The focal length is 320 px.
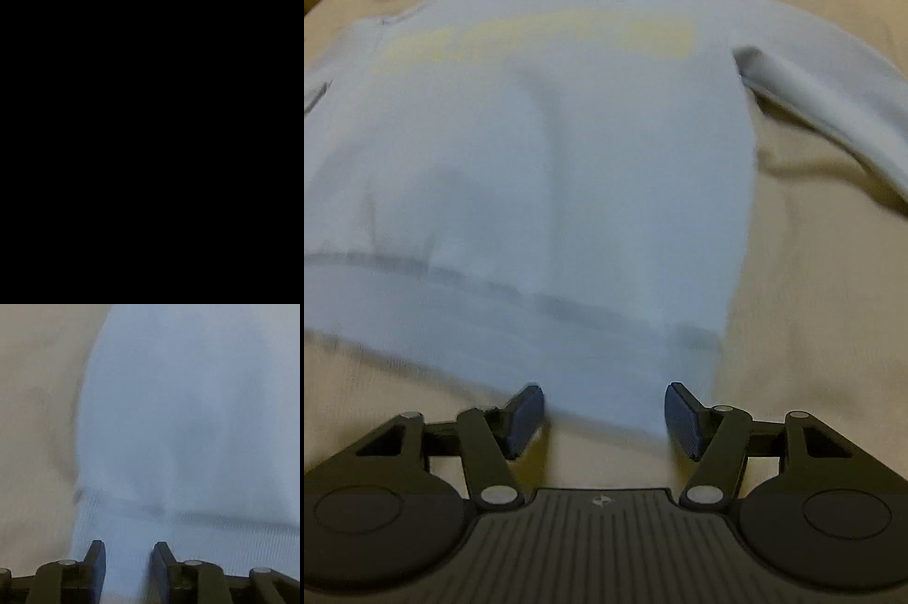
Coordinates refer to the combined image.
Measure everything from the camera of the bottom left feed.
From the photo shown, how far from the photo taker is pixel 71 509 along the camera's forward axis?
0.17 m

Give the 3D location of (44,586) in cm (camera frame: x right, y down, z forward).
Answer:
(-3.0, 3.8, 8.2)

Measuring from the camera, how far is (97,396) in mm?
192

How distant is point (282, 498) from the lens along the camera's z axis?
0.18 meters

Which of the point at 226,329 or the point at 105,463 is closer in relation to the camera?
the point at 105,463

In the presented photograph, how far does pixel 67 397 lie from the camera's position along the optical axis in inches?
7.54

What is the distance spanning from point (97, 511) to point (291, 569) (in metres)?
0.12

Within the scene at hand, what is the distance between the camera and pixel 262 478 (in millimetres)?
181

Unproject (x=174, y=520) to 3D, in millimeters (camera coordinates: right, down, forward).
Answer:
(13, 36, 169)

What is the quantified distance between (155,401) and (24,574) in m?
0.13

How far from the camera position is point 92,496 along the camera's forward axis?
6.75 inches

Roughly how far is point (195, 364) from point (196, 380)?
1.3 centimetres

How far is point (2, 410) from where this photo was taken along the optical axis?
0.19m

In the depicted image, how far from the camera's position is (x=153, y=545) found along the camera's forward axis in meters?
0.16

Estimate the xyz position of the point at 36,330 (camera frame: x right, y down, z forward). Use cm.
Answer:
(-8.3, -9.4, 21.1)

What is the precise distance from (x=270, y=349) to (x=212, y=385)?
6.3cm

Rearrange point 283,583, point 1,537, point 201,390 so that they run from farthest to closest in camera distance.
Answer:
point 201,390, point 1,537, point 283,583

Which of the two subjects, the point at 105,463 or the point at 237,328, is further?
the point at 237,328

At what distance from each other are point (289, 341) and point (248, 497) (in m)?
0.14

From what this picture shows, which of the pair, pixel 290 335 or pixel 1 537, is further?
pixel 290 335

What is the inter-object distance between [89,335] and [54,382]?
0.04 meters

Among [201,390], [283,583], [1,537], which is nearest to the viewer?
[283,583]

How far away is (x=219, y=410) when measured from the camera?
194 millimetres
